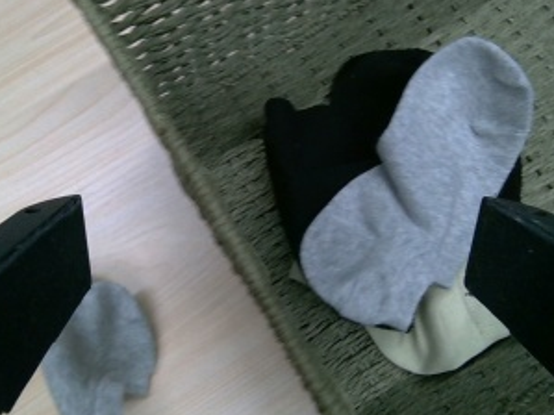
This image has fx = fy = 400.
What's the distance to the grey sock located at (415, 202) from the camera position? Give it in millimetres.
199
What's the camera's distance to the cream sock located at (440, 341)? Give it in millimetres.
214
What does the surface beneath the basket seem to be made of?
It seems to be made of light-coloured wood or a wood-look laminate.
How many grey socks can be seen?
Two grey socks.
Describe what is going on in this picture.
A gripper with two black jaws is held over a woven green basket on a pale wooden surface. Inside the basket are grey, black and cream pieces of clothing that look like socks. Another grey sock lies outside the basket, near the left jaw.
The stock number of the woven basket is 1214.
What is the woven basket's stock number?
The woven basket's stock number is 1214.
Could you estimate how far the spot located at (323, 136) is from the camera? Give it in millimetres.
228
